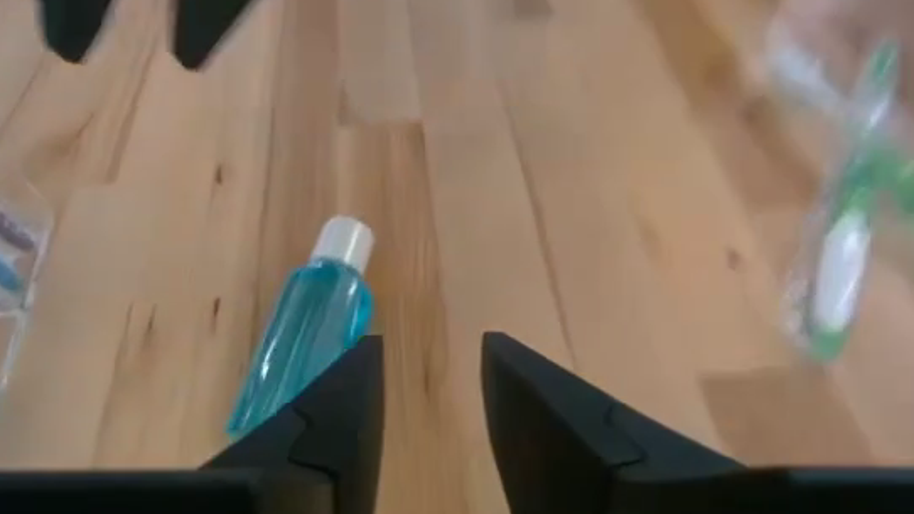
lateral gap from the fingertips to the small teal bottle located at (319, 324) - 35 mm to the left
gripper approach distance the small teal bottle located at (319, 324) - 81 mm
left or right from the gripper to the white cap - Left
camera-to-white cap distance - 216 mm
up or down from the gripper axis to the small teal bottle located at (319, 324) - Down
